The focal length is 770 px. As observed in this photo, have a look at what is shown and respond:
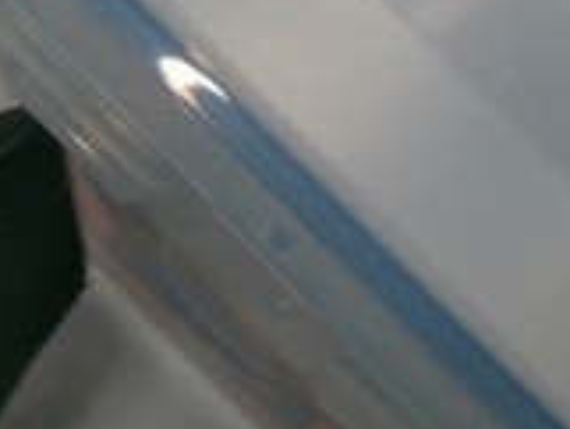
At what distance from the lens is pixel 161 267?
0.387 ft

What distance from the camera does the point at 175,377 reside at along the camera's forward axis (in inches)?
5.04

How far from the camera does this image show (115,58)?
7.2 cm

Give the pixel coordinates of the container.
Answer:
[497,8]

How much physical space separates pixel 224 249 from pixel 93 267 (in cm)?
5.0

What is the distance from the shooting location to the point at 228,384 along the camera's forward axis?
12.9 cm

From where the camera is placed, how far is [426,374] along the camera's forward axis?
0.247ft

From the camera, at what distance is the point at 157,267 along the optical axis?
11.8cm

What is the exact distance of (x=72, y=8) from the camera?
7.2 centimetres

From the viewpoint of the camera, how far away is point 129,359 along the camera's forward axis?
0.13m

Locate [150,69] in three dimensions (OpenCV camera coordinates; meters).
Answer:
(-0.012, -0.013, 0.072)

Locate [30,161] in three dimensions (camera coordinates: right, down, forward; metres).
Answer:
(-0.026, -0.006, 0.084)

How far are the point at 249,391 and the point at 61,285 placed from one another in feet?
0.15
